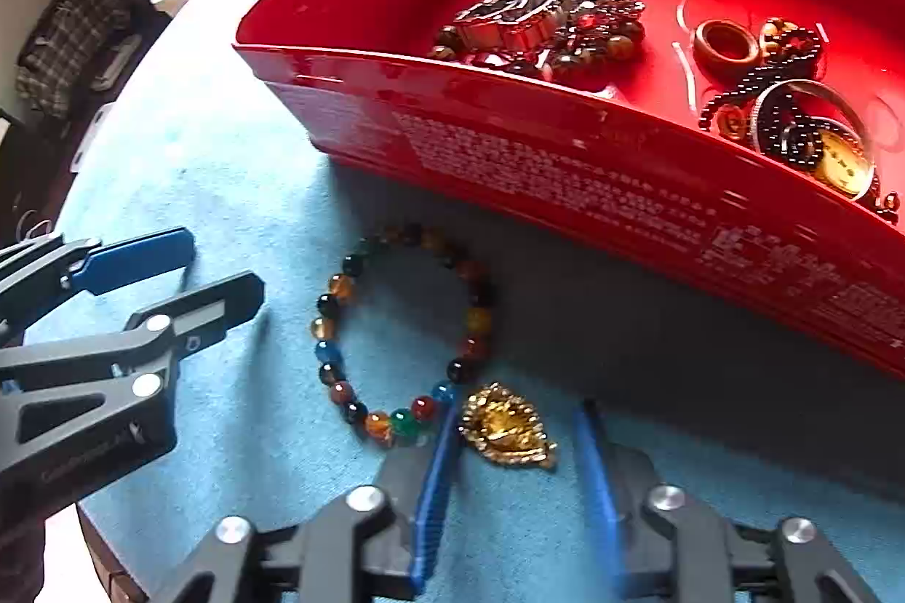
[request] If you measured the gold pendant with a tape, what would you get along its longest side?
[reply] around 31 mm
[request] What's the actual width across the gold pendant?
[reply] around 21 mm
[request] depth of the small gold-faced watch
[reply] around 122 mm
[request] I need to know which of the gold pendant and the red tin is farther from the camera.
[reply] the gold pendant
